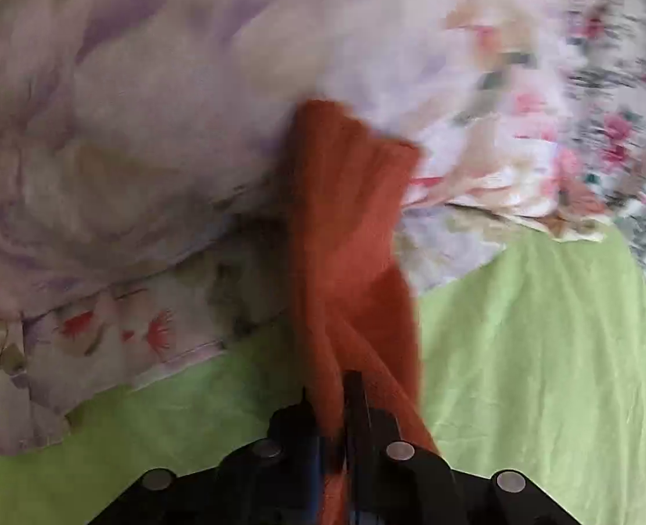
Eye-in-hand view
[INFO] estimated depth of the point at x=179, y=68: 7.0 cm
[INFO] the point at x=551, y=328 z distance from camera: 19.5 cm
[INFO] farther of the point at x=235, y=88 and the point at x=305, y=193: the point at x=305, y=193
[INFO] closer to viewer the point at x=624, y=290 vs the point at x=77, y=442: the point at x=77, y=442
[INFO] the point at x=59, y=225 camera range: 8.2 cm
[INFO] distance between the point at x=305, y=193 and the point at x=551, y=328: 18.6 cm
